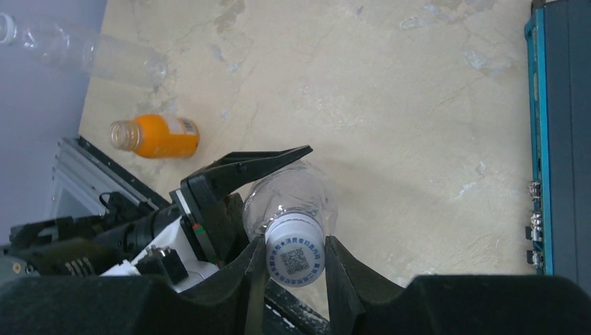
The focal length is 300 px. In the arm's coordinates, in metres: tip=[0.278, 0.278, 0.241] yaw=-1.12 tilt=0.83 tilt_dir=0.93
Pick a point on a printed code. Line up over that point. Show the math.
Printed code: at (294, 259)
Spot straight below the gripper: (295, 245)
Error right in the image ~ 0.005 m
Error up in the image ~ -0.003 m
Image right, in the arm's axes = (cos(yaw), sin(yaw)) = (cos(-1.12), sin(-1.12)) = (0.436, -0.900)
Image up, in the arm's axes = (-sin(yaw), cos(yaw)) = (0.900, 0.436)
Move = error right * image right + error up * image up = 0.005 * (0.436, -0.900) + (-0.003) * (0.900, 0.436) = (-0.001, -0.006) m
Target = tip + move = (0.278, 0.278) + (-0.001, -0.006) = (0.277, 0.272) m
Distance to move = sqrt((-0.001)**2 + (-0.006)**2) = 0.006 m
Lined up before moving (within 0.02 m)? 0.006 < 0.02, so yes
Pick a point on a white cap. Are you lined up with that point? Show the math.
White cap: at (294, 236)
Spot straight below the gripper: (295, 245)
Error right in the image ~ 0.007 m
Error up in the image ~ 0.009 m
Image right, in the arm's axes = (cos(yaw), sin(yaw)) = (cos(-1.12), sin(-1.12)) = (0.436, -0.900)
Image up, in the arm's axes = (-sin(yaw), cos(yaw)) = (0.900, 0.436)
Move = error right * image right + error up * image up = 0.007 * (0.436, -0.900) + 0.009 * (0.900, 0.436) = (0.011, -0.002) m
Target = tip + move = (0.278, 0.278) + (0.011, -0.002) = (0.289, 0.276) m
Distance to move = sqrt(0.011**2 + (-0.002)**2) = 0.011 m
Lined up (within 0.02 m)? 0.011 < 0.02, so yes
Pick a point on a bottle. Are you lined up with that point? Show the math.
Bottle: at (62, 45)
Spot straight below the gripper: (295, 245)
Error right in the image ~ -0.356 m
Error up in the image ~ 0.188 m
Image right, in the arm's axes = (cos(yaw), sin(yaw)) = (cos(-1.12), sin(-1.12)) = (0.436, -0.900)
Image up, in the arm's axes = (-sin(yaw), cos(yaw)) = (0.900, 0.436)
Move = error right * image right + error up * image up = -0.356 * (0.436, -0.900) + 0.188 * (0.900, 0.436) = (0.014, 0.402) m
Target = tip + move = (0.278, 0.278) + (0.014, 0.402) = (0.292, 0.680) m
Distance to move = sqrt(0.014**2 + 0.402**2) = 0.402 m
Lined up (within 0.02 m)? 0.402 >= 0.02, so no
